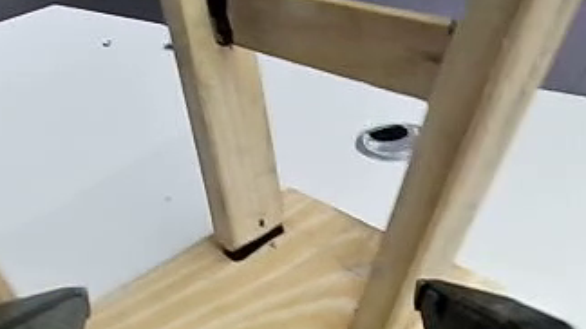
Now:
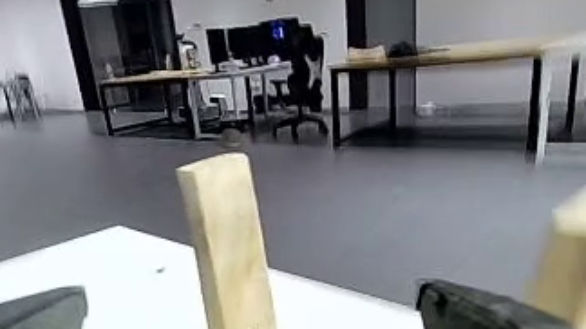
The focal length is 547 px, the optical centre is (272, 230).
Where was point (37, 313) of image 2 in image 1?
on the gripper
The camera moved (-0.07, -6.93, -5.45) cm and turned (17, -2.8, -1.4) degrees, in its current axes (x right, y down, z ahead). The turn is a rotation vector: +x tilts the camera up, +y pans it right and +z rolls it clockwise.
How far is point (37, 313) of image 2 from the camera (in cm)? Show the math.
Same point in image 1: it moves with the camera, so can't triangulate
Depth ~ 8.1 cm
